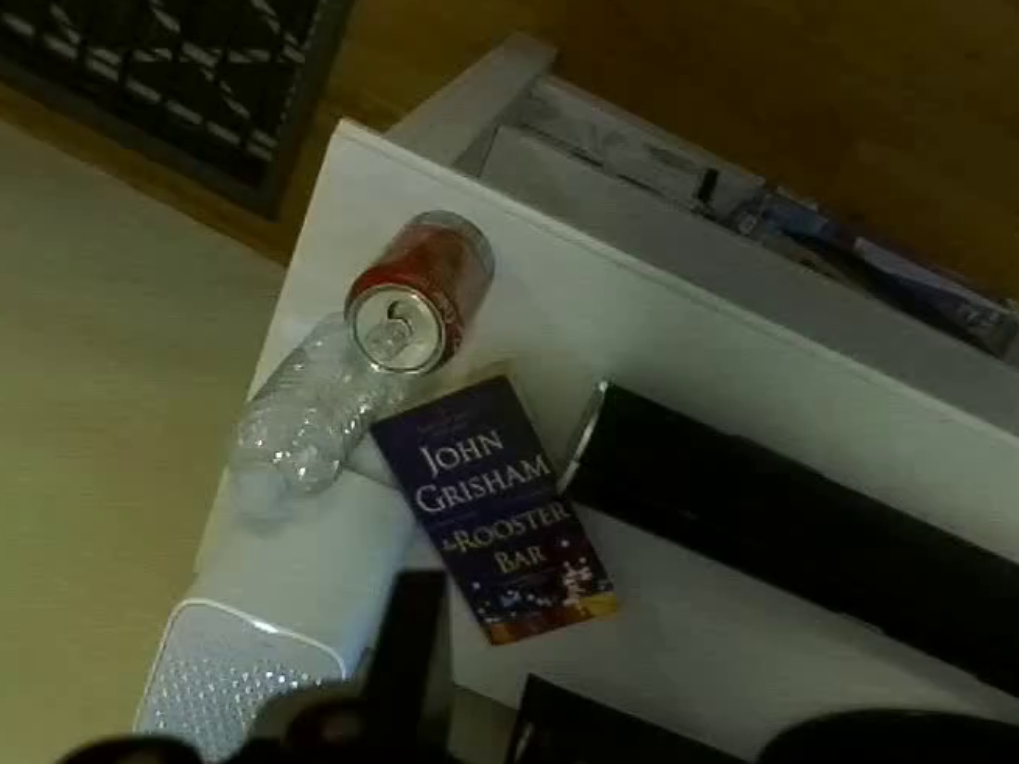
Q1. Before I do anything, I need to know how wide the red can at (x=420, y=291) is.
A1. That'd be about 2.4 inches.

Q2. How far into the scene is the book at (x=461, y=447), counting from the camera?
A2. That's 29.8 inches.

